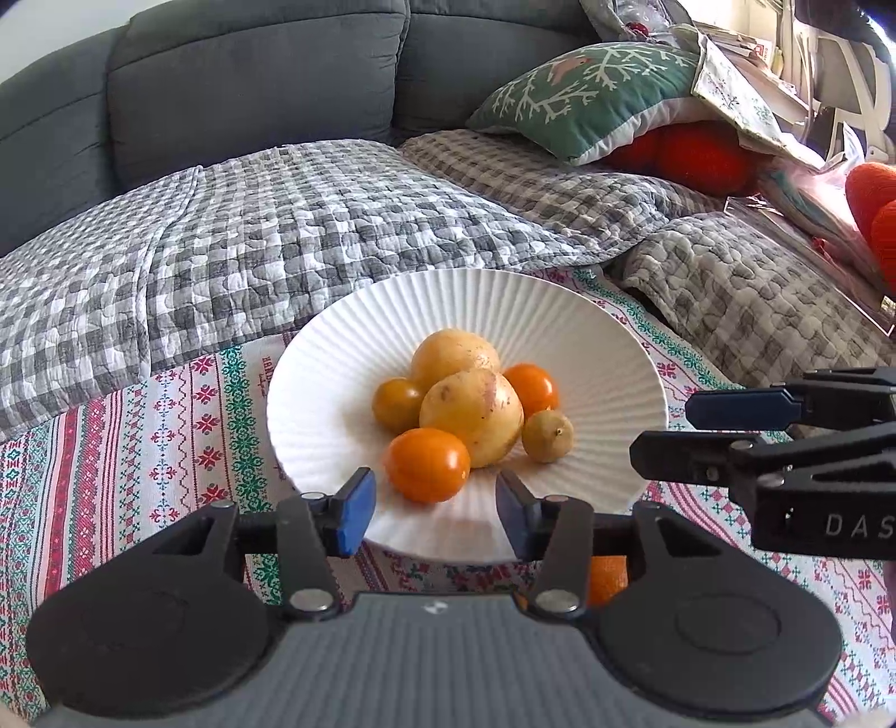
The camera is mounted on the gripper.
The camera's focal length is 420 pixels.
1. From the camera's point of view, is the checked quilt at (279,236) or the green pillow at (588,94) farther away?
the green pillow
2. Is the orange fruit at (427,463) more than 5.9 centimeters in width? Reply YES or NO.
NO
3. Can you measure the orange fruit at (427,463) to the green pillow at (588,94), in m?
0.470 meters
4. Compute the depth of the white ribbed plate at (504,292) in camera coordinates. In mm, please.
284 millimeters
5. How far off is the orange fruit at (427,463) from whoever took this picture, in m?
0.169 meters
